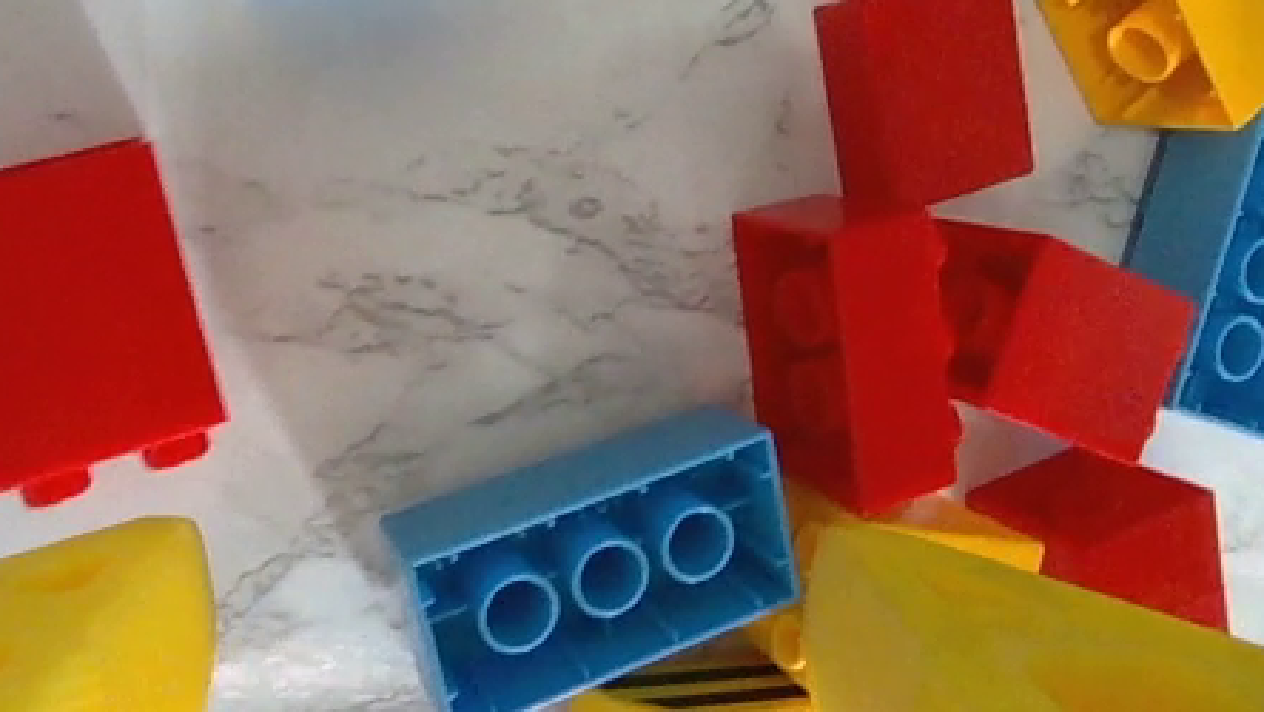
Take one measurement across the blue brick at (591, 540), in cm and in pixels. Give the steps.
Real size ≈ 3.5 cm
Opposite edges: (563, 457), (635, 667)
Size in the image = √((635 - 563)² + (667 - 457)²) = 222 px
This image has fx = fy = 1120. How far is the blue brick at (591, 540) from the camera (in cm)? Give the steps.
Depth = focal length · real size / size in the image = 1120 · 3.5 / 222 = 17.7 cm
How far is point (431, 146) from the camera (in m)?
0.183
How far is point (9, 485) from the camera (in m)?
0.139
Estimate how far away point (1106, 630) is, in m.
0.072
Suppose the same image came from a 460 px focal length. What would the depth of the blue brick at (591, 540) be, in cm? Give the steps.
Depth = focal length · real size / size in the image = 460 · 3.5 / 222 = 7.3 cm
